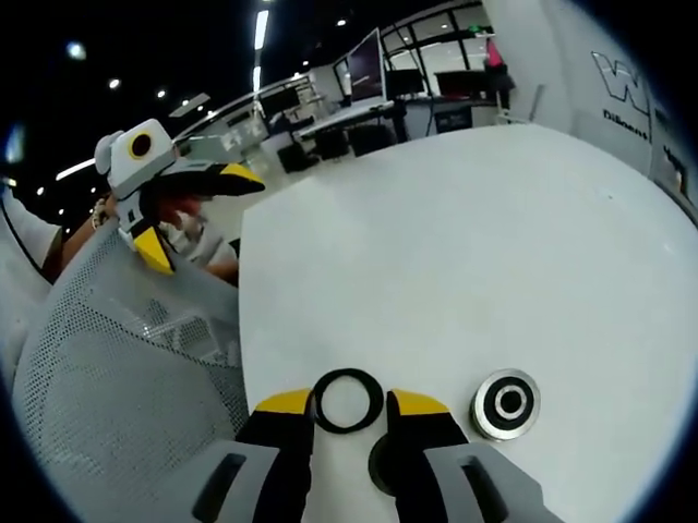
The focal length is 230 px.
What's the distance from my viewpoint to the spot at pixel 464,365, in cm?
12.9 cm
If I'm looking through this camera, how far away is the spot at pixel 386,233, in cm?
24.9 cm
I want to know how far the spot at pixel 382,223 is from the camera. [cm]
26.6 cm
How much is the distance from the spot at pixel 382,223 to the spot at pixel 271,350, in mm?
184 mm
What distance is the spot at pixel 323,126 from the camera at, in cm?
49.5 cm
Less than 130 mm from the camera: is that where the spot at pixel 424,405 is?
Yep
